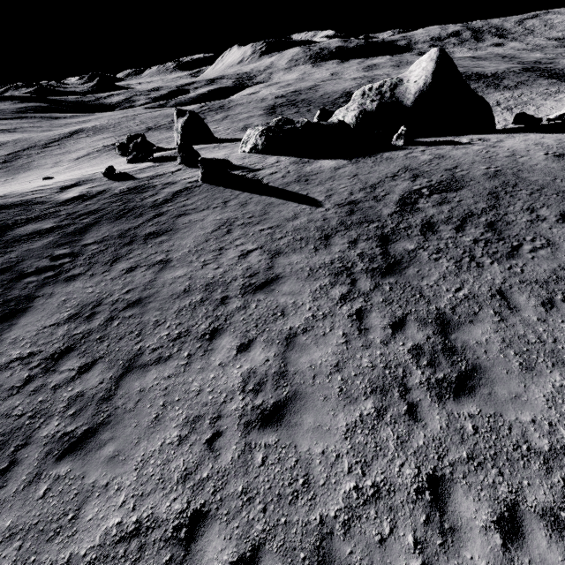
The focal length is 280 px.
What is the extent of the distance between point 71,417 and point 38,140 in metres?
77.1

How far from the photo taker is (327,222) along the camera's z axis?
11.9 meters

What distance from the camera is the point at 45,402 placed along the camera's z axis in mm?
6699

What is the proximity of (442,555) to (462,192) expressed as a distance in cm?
1347

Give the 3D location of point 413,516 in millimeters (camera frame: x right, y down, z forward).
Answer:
(2114, 3779, 4555)

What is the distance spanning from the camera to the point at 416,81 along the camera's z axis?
25.0 m

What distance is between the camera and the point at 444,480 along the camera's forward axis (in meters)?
4.88

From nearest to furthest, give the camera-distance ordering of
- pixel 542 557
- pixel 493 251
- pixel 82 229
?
pixel 542 557 < pixel 493 251 < pixel 82 229

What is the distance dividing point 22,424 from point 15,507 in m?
1.77

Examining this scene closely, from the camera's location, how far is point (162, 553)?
450 centimetres

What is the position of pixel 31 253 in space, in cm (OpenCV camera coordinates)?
(-1014, -116, 1141)

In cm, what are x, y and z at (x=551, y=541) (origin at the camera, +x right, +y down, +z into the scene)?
(399, 385, 420)

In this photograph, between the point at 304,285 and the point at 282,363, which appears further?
the point at 304,285

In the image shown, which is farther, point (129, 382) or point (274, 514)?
point (129, 382)

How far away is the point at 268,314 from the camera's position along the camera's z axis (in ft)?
27.0

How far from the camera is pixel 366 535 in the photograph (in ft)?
14.6

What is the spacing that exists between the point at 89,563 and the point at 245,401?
3.42 meters

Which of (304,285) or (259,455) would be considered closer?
(259,455)

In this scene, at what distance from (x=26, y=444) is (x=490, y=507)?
889cm

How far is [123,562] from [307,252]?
28.8ft

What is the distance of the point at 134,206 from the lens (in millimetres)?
14484

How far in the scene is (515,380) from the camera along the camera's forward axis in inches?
241

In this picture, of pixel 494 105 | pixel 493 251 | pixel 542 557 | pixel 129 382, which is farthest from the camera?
pixel 494 105
